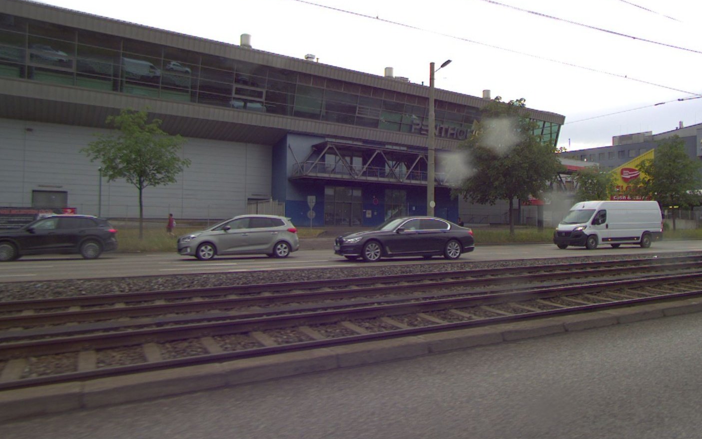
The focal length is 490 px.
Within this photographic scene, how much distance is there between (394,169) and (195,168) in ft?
75.9

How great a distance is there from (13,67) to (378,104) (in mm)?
31410

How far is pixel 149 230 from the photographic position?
33.0 m

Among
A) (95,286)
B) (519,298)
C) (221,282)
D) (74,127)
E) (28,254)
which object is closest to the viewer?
(519,298)

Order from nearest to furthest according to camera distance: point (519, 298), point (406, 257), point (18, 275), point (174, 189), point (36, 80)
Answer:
1. point (519, 298)
2. point (18, 275)
3. point (406, 257)
4. point (36, 80)
5. point (174, 189)

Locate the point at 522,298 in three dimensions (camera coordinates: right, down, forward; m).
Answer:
(3.08, 1.36, 8.77)

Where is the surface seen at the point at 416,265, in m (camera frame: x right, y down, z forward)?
(1.68, 1.13, 12.61)

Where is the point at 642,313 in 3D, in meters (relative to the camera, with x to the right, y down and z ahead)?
(3.94, 1.22, 6.60)

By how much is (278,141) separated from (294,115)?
10.8ft

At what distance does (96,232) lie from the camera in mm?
19016

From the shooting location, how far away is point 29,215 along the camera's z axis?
97.3ft

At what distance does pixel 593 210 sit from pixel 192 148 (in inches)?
1372

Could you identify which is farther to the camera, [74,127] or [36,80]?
[74,127]

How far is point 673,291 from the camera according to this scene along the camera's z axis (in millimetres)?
8717

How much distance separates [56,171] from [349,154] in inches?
1031

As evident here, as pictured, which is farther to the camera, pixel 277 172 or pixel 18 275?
pixel 277 172

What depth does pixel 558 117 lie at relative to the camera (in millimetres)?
67048

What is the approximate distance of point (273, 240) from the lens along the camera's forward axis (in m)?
18.6

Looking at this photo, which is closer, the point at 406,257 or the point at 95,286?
the point at 95,286

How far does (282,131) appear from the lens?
4771cm

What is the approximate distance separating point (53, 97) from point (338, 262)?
32.7 meters

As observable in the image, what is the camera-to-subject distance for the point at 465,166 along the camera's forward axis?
3730 cm

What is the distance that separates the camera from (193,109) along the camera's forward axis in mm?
41863
